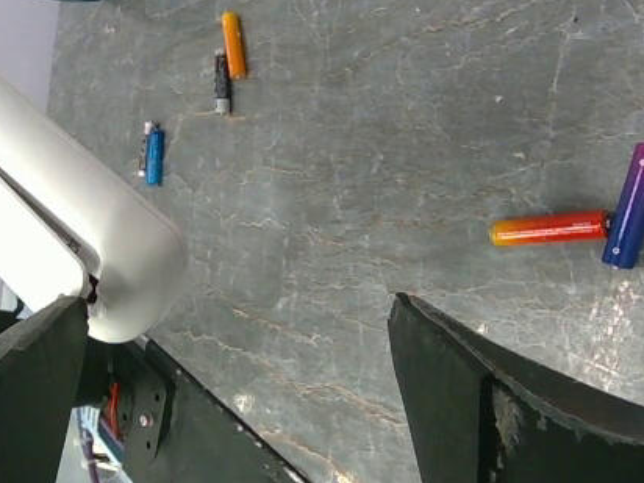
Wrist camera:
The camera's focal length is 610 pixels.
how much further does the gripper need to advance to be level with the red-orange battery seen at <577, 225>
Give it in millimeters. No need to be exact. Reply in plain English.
About 59 mm, forward only.
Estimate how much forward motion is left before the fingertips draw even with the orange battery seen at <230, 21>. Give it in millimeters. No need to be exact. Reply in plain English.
Still 269 mm.
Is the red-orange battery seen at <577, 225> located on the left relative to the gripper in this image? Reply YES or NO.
NO
